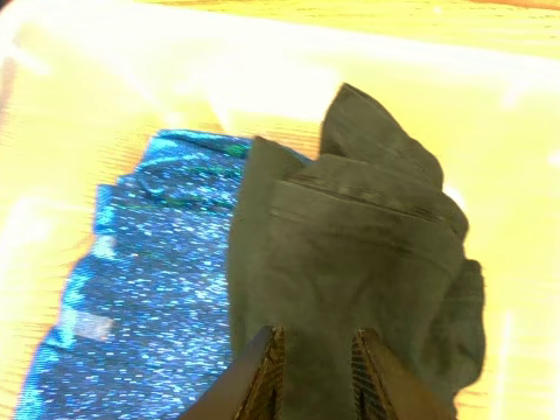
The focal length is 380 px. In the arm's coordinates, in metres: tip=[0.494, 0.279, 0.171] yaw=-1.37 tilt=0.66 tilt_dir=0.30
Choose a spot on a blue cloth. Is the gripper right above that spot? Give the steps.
Blue cloth: pixel (134, 354)
Going straight down, the gripper lands at: (330, 323)
Error right in the picture ≈ -0.106 m
Error up in the picture ≈ -0.018 m
Picture right, in the arm's axes = (cos(yaw), sin(yaw)) = (cos(-1.37), sin(-1.37)) = (0.199, -0.980)
Picture up, in the arm's axes = (-sin(yaw), cos(yaw)) = (0.980, 0.199)
Move = error right · picture right + error up · picture up = -0.106 · (0.199, -0.980) + (-0.018) · (0.980, 0.199) = (-0.039, 0.100) m
New position = tip + move = (0.494, 0.279) + (-0.039, 0.100) = (0.455, 0.379) m
Length of the move = √((-0.039)² + 0.100²) = 0.107 m
Lined up (within 0.02 m)? 0.107 ≥ 0.02, so no
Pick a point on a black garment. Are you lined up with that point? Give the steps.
Black garment: pixel (349, 263)
Going straight down, the gripper lands at: (330, 323)
Error right in the picture ≈ 0.009 m
Error up in the picture ≈ 0.028 m
Picture right, in the arm's axes = (cos(yaw), sin(yaw)) = (cos(-1.37), sin(-1.37)) = (0.199, -0.980)
Picture up, in the arm's axes = (-sin(yaw), cos(yaw)) = (0.980, 0.199)
Move = error right · picture right + error up · picture up = 0.009 · (0.199, -0.980) + 0.028 · (0.980, 0.199) = (0.029, -0.003) m
New position = tip + move = (0.494, 0.279) + (0.029, -0.003) = (0.523, 0.276) m
Length of the move = √(0.029² + (-0.003)²) = 0.029 m
Lined up (within 0.02 m)? 0.029 ≥ 0.02, so no
